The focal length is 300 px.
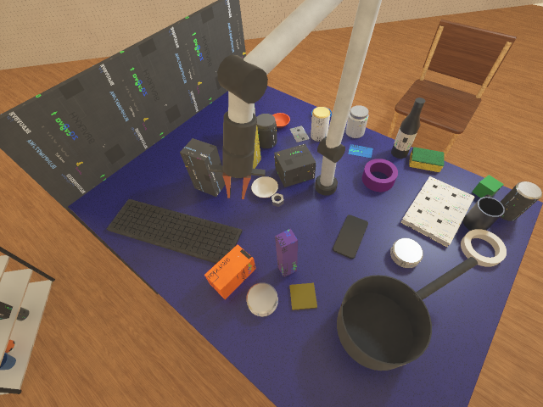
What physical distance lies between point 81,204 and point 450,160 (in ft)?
7.887

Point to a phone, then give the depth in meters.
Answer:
[350,236], 0.938 meters

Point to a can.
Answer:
(520, 200)

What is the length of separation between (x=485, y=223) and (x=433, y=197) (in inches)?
6.32

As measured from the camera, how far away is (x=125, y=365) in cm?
159.9

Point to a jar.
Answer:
(357, 121)

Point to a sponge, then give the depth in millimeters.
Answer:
[427, 159], 1066 millimeters

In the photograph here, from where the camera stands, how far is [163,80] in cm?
113.6

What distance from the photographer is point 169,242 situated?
0.953m

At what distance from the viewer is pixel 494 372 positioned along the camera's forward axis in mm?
1491

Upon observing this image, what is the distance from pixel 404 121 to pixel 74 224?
2.208m

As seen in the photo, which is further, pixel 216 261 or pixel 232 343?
pixel 216 261

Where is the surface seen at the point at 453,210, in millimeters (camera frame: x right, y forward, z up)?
(576, 958, -23)

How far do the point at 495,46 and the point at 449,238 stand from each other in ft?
5.087

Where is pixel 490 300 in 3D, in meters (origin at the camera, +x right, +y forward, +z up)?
(0.589, 0.813, -0.261)

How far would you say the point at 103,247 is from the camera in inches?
79.84

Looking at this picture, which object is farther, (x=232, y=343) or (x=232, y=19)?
(x=232, y=19)

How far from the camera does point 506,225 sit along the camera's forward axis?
940 millimetres

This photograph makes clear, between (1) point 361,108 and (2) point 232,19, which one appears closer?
(1) point 361,108

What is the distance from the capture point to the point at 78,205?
1080 mm

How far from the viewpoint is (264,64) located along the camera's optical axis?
48.9 centimetres
